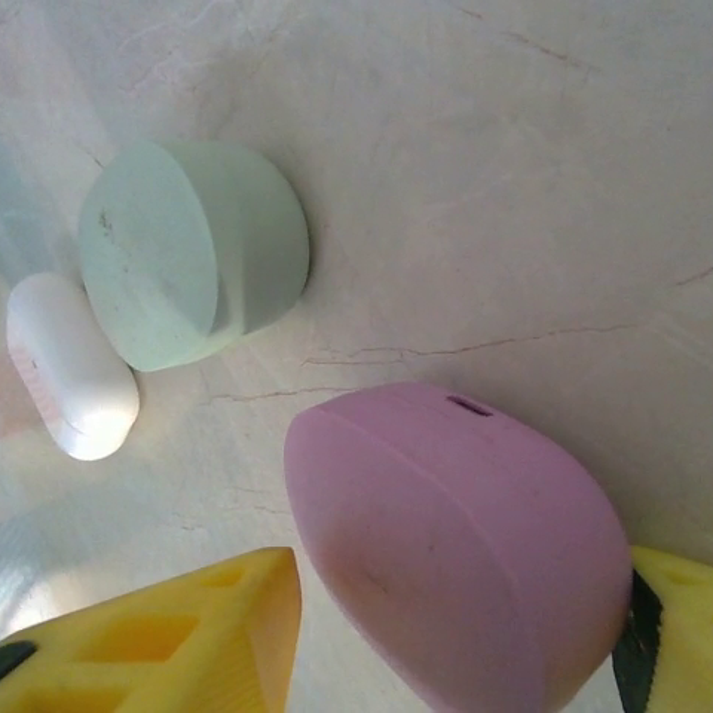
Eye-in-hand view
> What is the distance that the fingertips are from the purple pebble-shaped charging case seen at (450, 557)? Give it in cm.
2.4 centimeters from the fingertips.
